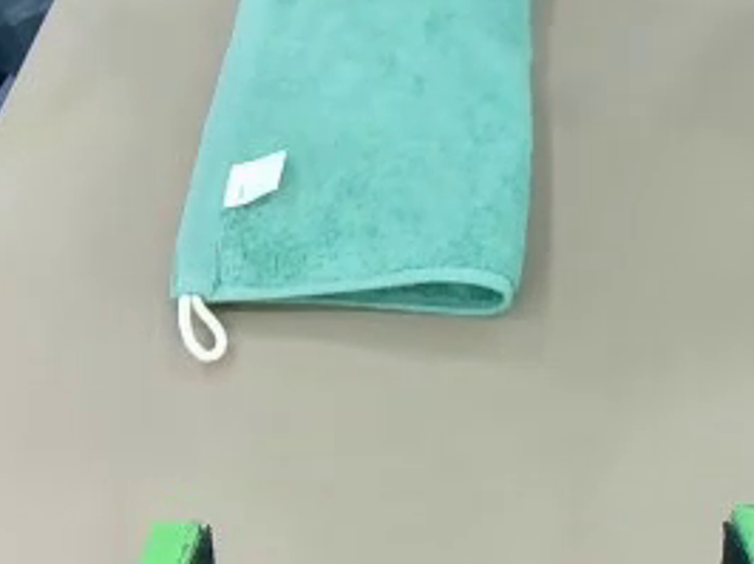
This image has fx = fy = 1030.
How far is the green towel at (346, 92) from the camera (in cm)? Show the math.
True size ≈ 17.1 cm
Endpoints: (216, 92), (528, 92)
Size in pixels = 528 − 216 = 312 px
Distance from the camera = focal length × true size / size in pixels = 1030 × 17.1 / 312 = 56.5 cm
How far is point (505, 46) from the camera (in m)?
0.553
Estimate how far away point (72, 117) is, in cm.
55.2
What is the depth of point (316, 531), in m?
0.414
